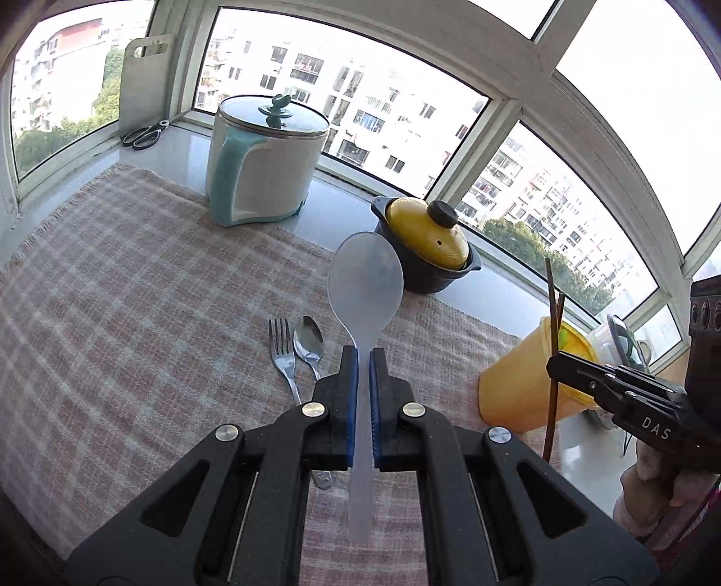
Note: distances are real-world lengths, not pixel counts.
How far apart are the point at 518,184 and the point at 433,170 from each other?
198 millimetres

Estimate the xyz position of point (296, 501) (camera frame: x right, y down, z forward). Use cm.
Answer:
(-1.4, 4.7, 4.6)

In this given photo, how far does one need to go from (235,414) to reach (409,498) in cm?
19.3

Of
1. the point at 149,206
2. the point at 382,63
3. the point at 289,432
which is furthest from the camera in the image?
the point at 382,63

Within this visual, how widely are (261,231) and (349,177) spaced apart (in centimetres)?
26.4

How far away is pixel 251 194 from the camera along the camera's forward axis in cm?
32.9

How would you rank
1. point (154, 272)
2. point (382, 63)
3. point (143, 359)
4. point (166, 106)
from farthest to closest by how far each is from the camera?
point (166, 106), point (382, 63), point (154, 272), point (143, 359)

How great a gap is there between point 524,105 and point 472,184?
8.03 inches

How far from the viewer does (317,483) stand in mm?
203

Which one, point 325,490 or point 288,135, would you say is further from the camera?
point 288,135

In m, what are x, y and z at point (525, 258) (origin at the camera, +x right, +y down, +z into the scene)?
(0.434, -0.070, 0.643)

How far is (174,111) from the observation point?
1.510 ft

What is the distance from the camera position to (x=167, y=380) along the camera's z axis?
203mm

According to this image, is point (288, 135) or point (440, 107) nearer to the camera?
point (288, 135)

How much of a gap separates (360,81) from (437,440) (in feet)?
1.91

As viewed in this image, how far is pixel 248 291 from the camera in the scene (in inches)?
12.04

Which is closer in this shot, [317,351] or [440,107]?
[317,351]

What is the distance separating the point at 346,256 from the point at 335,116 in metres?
0.49

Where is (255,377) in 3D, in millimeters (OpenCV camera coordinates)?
(-103, 91, 248)

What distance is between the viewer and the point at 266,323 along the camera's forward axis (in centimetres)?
29.1

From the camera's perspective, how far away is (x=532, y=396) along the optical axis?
9.99 inches

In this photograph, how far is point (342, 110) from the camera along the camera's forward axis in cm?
49.3

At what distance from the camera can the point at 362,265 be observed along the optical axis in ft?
0.47
